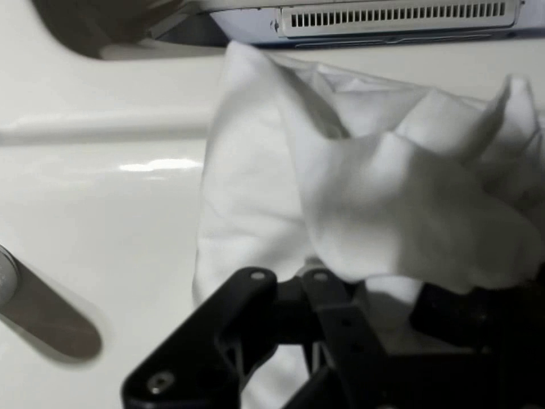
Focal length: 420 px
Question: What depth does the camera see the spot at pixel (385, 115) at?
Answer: The depth is 151 mm.

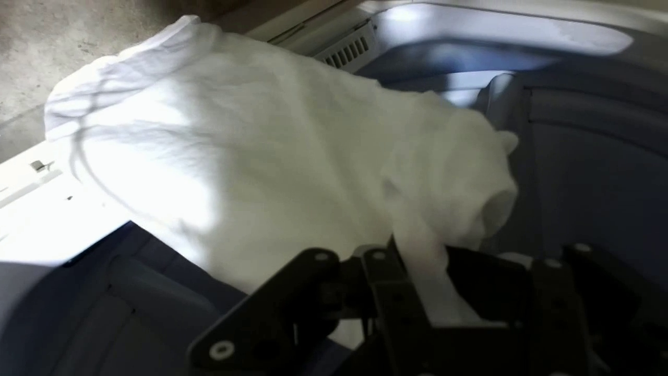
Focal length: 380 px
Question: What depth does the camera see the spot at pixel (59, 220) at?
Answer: The depth is 318 mm.

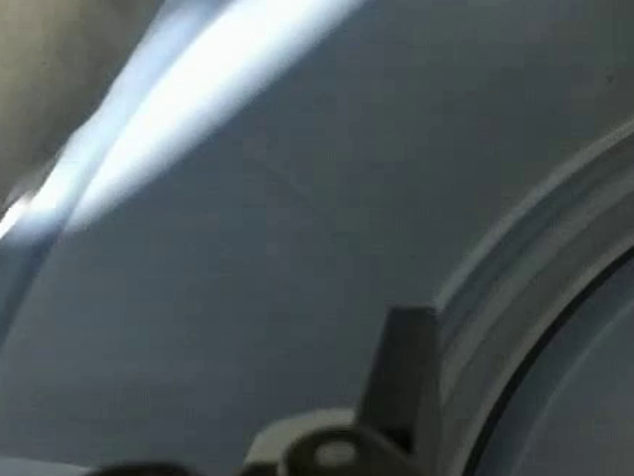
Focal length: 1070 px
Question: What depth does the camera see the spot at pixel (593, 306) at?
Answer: The depth is 764 mm.

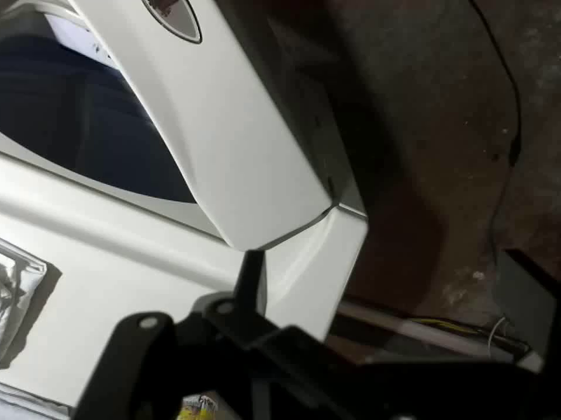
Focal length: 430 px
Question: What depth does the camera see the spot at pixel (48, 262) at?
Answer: The depth is 473 mm.

